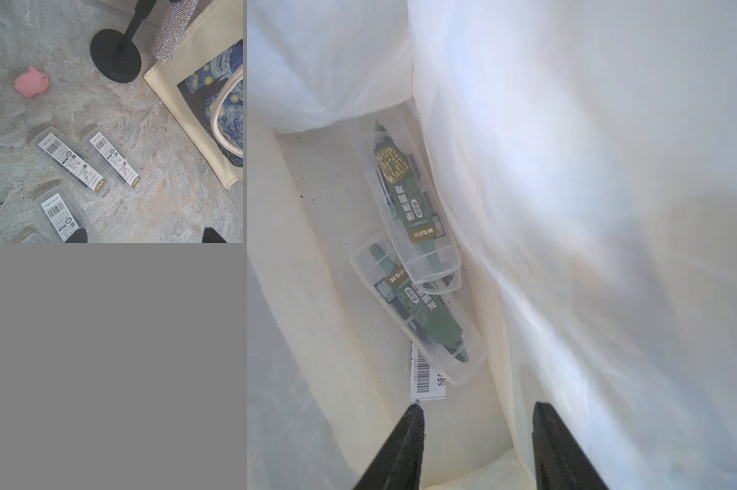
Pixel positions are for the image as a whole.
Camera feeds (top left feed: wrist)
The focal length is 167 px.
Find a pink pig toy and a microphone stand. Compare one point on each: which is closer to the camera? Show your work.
Pink pig toy: at (32, 82), depth ≈ 24.7 cm
Microphone stand: at (116, 56), depth ≈ 34.6 cm
Compare the depths: 24.7 < 34.6
Answer: pink pig toy
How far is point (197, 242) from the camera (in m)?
0.353
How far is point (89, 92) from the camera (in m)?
0.313
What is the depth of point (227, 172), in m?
0.433
